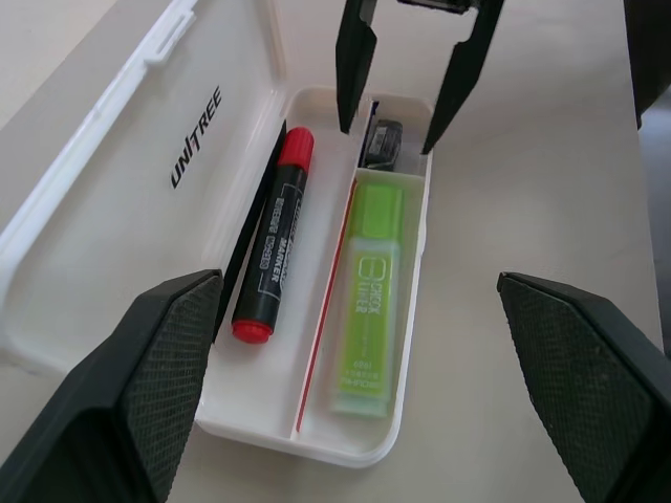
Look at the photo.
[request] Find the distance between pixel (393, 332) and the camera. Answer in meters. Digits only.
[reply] 0.189
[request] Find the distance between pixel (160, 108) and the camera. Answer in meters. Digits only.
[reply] 0.157
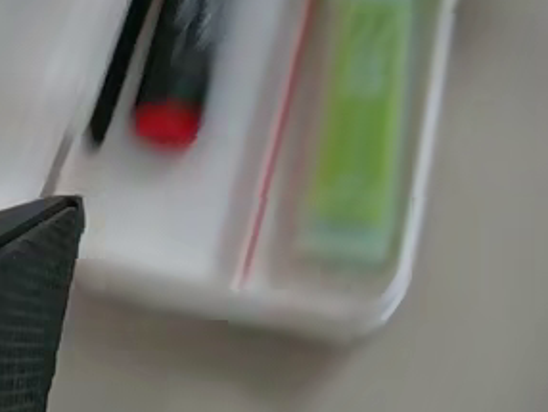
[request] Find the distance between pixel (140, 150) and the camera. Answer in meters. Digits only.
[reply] 0.209
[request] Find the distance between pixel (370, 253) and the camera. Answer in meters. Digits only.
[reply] 0.192
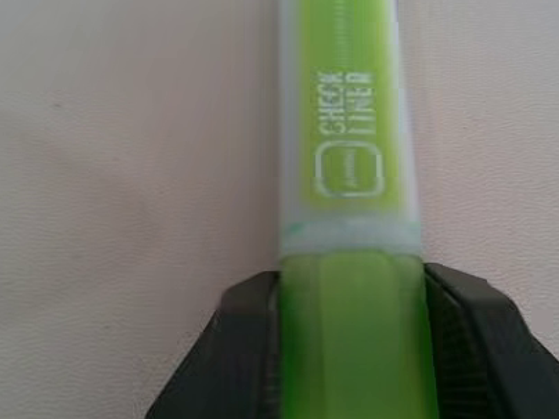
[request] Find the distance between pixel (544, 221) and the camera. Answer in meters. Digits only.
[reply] 0.107
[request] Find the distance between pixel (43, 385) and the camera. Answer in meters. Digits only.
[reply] 0.095
